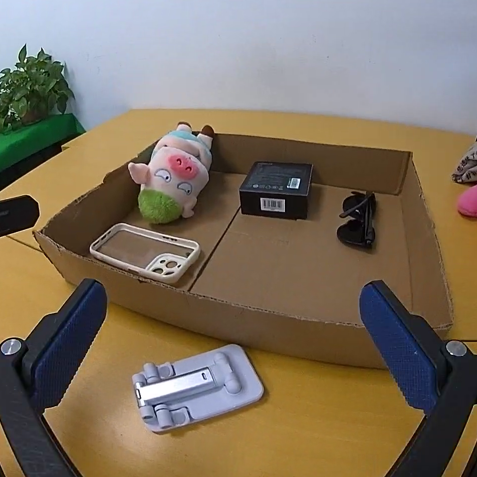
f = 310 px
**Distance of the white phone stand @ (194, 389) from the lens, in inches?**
about 8.4 inches

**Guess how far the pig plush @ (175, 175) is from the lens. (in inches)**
about 16.4 inches

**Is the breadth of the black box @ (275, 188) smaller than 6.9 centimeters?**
no

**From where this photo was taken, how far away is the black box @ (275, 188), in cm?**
about 43.5 centimeters

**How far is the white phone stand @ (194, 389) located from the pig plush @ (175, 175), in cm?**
about 27.8 centimeters

